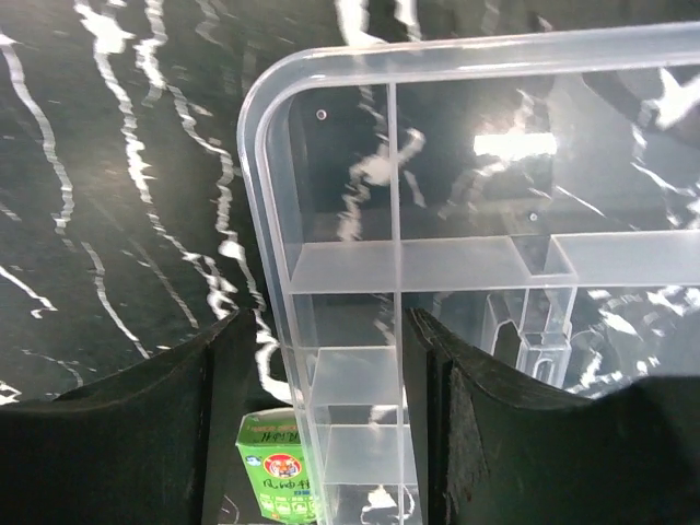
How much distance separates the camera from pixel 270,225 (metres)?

0.126 m

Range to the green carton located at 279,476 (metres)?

0.187 m

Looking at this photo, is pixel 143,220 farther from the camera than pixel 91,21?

Yes

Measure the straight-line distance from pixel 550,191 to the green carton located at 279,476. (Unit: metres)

0.157 m

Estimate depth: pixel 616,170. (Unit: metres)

0.122 m

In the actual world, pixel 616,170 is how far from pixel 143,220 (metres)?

0.146 m

